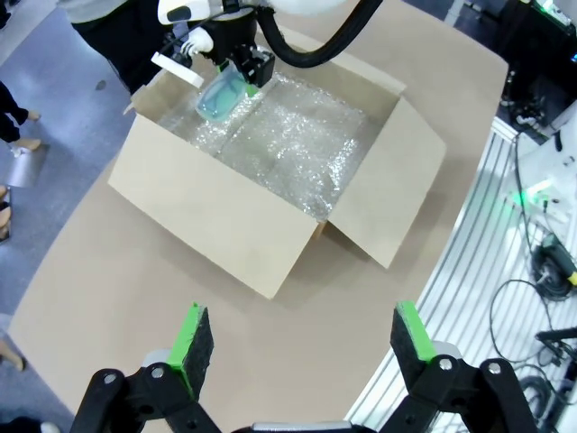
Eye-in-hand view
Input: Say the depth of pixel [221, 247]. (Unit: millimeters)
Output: ~450 millimeters
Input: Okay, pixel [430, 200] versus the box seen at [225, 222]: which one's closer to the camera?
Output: the box seen at [225, 222]
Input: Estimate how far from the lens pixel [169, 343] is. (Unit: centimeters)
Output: ~46.9 centimeters
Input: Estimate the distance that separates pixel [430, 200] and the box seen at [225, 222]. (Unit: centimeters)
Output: ~35.2 centimeters
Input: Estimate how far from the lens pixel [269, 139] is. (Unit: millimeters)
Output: ~561 millimeters
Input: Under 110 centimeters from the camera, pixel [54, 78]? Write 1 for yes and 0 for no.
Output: 0
